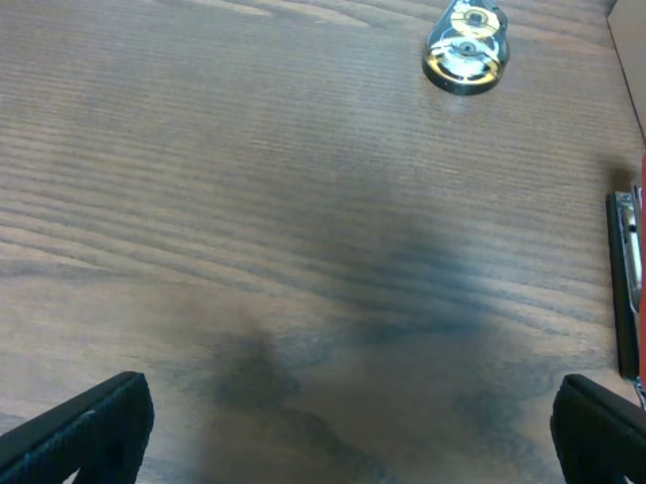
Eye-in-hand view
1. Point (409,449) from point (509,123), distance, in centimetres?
17 cm
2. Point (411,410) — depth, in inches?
7 in
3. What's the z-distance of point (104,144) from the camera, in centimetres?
23 cm
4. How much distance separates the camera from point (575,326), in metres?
0.18 m
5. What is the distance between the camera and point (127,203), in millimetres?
213 mm
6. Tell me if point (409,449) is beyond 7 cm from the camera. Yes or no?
yes
